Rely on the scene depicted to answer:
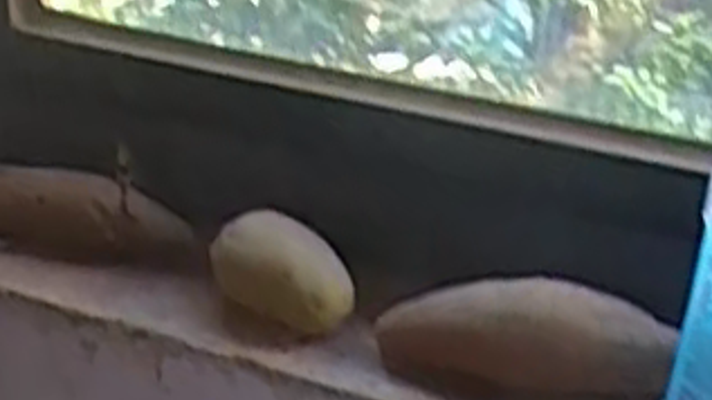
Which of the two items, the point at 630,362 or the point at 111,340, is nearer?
the point at 630,362

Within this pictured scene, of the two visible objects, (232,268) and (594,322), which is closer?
(594,322)

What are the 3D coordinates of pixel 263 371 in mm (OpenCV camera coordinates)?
(-41, 75, 583)

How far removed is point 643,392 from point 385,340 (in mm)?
113

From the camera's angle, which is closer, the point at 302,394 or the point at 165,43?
the point at 302,394

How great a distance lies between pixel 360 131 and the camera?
62.0cm

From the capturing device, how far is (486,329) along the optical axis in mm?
569

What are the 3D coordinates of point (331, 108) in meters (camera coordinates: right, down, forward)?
(-0.012, -0.042, 0.628)

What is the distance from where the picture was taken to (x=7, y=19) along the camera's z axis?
2.167 feet

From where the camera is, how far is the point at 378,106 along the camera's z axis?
0.62 metres

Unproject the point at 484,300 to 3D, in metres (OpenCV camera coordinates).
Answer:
(0.054, 0.043, 0.573)

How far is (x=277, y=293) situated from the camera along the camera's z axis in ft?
1.99

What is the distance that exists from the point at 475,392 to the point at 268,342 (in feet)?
0.32

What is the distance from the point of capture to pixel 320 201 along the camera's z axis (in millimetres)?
633

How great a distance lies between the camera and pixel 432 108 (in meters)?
0.61

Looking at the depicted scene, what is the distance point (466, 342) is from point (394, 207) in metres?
0.08

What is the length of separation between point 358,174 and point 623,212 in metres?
0.12

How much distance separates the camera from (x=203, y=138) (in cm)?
65.5

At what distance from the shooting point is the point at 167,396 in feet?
2.03

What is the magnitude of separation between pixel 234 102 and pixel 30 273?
0.13 metres

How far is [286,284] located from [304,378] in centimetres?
4.7
